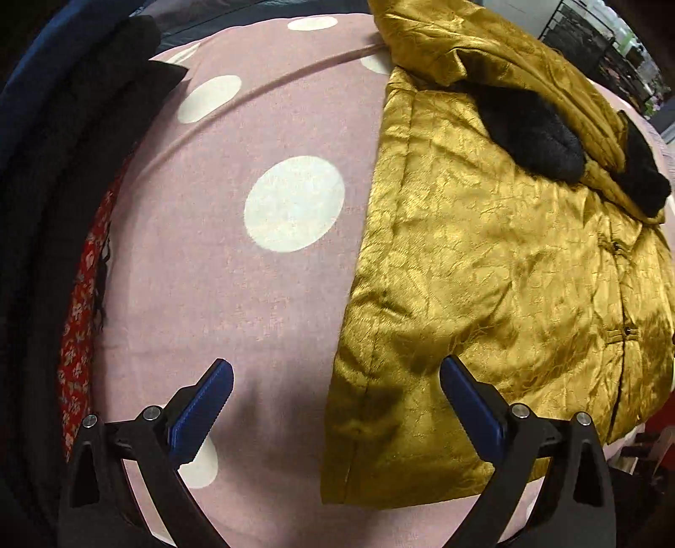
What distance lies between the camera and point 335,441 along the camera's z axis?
11.5 centimetres

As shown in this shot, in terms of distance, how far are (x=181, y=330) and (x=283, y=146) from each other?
0.138m

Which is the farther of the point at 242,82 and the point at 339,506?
the point at 242,82

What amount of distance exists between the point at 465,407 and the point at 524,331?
79mm

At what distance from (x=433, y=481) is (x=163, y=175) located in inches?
10.85

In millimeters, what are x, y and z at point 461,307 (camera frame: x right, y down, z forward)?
(65, 11, 123)

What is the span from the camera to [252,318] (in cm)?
13.9

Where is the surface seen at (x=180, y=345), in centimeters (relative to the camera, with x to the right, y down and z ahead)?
(-9.4, 3.7, 13.4)

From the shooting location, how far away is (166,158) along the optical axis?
0.158 meters

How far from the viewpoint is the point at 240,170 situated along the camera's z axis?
6.16 inches

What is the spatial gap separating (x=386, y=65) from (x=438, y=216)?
0.176 meters

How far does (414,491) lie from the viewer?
4.21 inches

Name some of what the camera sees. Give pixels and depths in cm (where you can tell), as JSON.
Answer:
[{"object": "red flowered cloth", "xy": [80, 337]}, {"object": "gold satin padded jacket", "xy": [498, 269], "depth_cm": 12.7}, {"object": "shelf rack", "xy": [591, 37]}]

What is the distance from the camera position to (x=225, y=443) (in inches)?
4.85

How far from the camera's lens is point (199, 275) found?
142 mm

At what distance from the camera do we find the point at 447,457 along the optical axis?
0.356 feet

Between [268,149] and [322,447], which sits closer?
[322,447]
